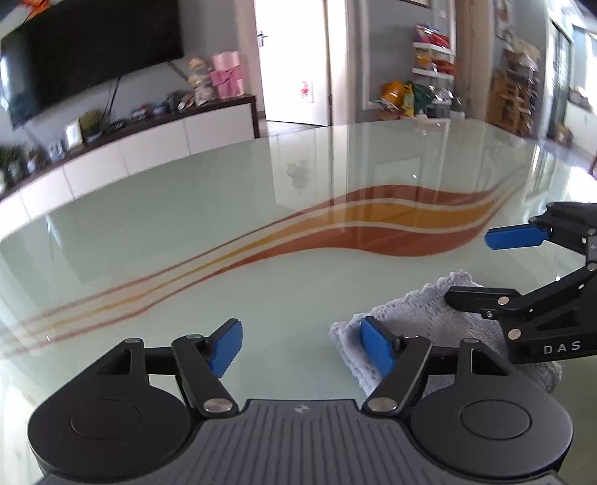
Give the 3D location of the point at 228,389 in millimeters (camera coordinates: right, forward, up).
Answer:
(-43, 148, -77)

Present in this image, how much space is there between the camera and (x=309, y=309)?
192mm

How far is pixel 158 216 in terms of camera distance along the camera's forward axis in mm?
306

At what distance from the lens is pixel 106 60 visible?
988 mm

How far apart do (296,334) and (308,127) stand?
2.460 metres

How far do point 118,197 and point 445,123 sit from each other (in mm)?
770

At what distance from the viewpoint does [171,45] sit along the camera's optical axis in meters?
1.117

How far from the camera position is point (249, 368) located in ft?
0.521

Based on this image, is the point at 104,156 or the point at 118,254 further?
the point at 104,156

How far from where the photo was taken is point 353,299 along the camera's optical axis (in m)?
0.196

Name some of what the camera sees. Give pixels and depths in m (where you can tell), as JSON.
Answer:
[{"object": "doorway", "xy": [295, 63], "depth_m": 2.017}, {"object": "folded grey towel", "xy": [414, 321], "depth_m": 0.161}, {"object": "glass table", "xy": [261, 261]}]

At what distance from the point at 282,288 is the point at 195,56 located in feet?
5.747

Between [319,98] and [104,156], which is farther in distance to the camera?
[319,98]

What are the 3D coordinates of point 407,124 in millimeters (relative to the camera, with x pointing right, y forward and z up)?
(251, 576, 315)

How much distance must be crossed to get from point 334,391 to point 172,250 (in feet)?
0.649

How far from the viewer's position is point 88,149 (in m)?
1.102

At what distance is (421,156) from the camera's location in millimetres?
412
